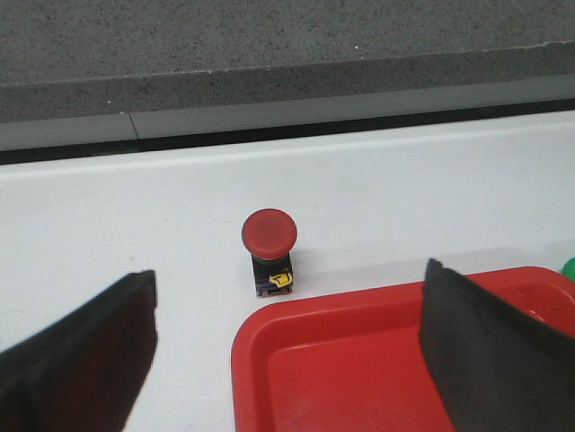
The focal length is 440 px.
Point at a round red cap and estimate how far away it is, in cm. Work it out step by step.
Location: (268, 231)
Edge pixels: (242, 234), (296, 234)
Apparent size = 296 − 242 = 54 px
Actual size ≈ 3.8 cm
Distance = focal length × actual size ÷ apparent size = 440 × 3.8 ÷ 54 = 31.0 cm
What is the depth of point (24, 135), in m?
0.409
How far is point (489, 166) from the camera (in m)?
0.436
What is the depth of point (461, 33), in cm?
39.9
